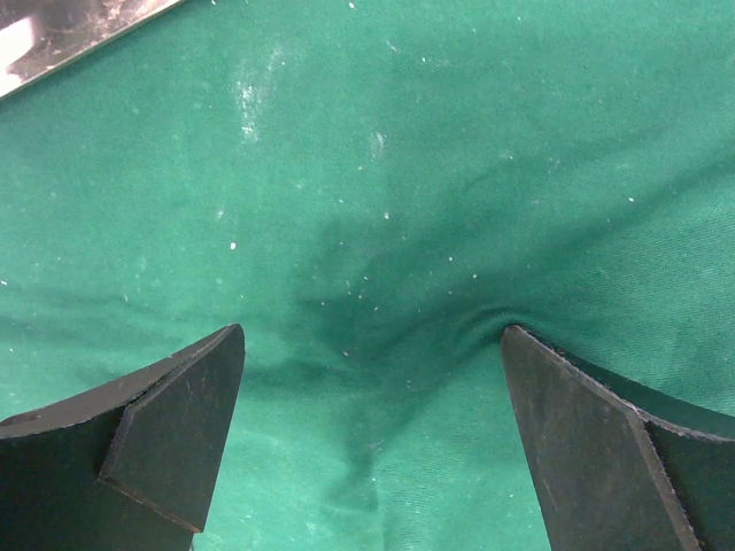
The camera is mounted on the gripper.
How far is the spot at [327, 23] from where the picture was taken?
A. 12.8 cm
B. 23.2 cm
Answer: A
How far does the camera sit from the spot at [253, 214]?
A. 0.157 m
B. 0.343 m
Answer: A
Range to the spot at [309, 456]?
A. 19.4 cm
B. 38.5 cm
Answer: A
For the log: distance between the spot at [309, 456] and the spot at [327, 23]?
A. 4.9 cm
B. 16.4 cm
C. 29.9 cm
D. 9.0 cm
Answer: B
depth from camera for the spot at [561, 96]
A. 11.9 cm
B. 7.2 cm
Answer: A
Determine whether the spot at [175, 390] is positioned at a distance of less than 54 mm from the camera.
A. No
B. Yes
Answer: A
